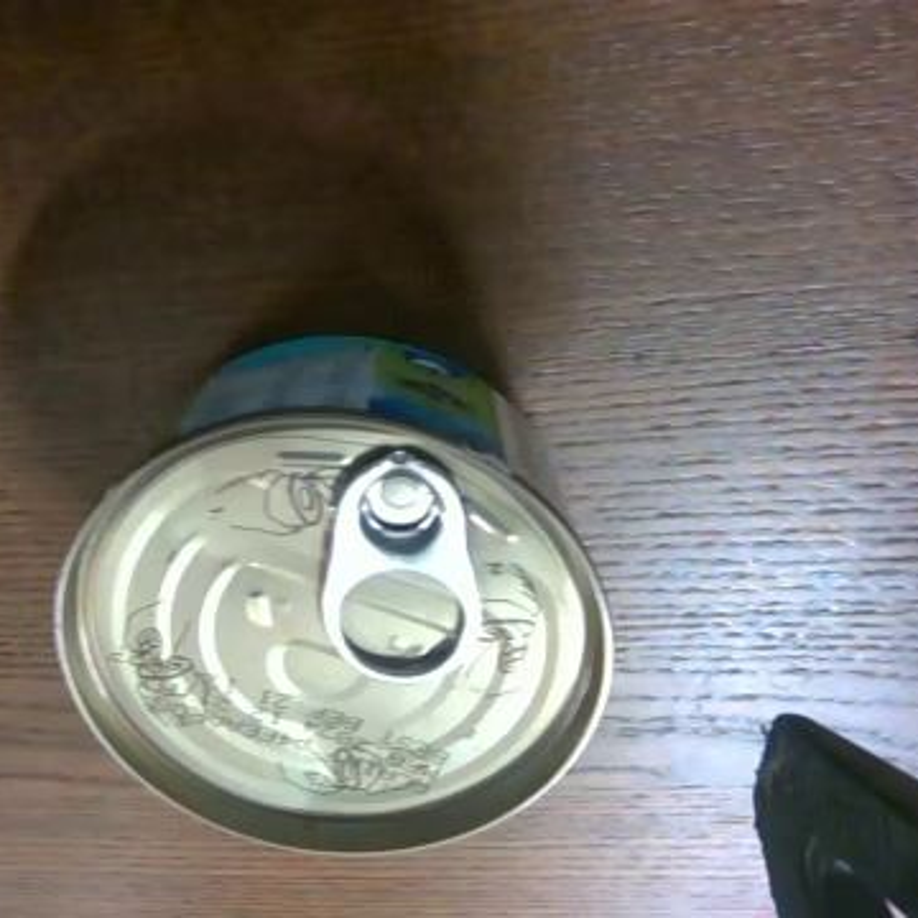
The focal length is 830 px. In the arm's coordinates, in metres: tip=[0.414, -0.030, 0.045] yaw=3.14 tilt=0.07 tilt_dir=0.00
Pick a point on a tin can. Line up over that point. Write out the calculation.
Tin can: at (335, 636)
Spot straight below the gripper: (346, 644)
Error right in the image: about -0.002 m
Error up in the image: about 0.001 m
Image right, in the arm's axes = (cos(yaw), sin(yaw)) = (cos(3.14), sin(3.14)) = (-1.000, 0.002)
Image up, in the arm's axes = (-sin(yaw), cos(yaw)) = (-0.002, -1.000)
Move = error right * image right + error up * image up = -0.002 * (-1.000, 0.002) + 0.001 * (-0.002, -1.000) = (0.002, -0.001) m
Target = tip + move = (0.414, -0.030) + (0.002, -0.001) = (0.416, -0.031) m
Distance to move = sqrt(0.002^2 + (-0.001)^2) = 0.002 m
Lined up before moving (within 0.02 m)? 0.002 < 0.02, so yes
